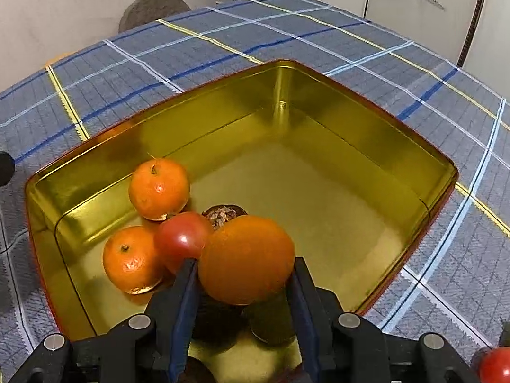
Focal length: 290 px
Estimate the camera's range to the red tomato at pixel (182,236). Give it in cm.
13.9 centimetres
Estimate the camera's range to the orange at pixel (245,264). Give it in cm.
9.9 centimetres
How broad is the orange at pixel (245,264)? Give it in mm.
33 millimetres
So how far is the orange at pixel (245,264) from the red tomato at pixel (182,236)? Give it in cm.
5.0 centimetres
